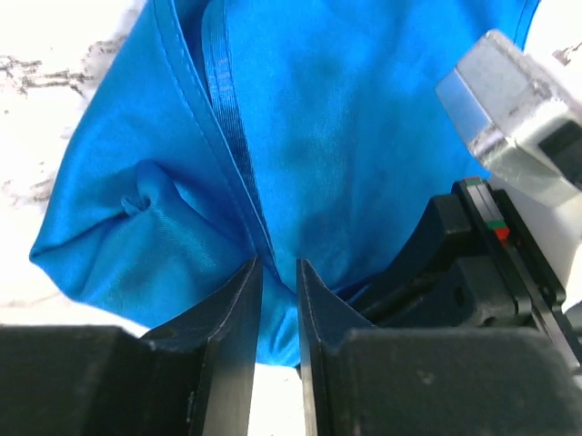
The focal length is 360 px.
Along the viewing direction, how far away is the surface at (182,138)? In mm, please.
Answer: 126 mm
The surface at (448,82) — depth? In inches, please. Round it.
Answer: 4 in
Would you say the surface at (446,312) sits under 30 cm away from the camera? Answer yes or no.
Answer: Yes
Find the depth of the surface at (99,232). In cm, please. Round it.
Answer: 12 cm
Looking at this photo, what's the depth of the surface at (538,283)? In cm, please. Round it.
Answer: 11 cm
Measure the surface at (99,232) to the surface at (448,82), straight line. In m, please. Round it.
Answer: 0.12 m
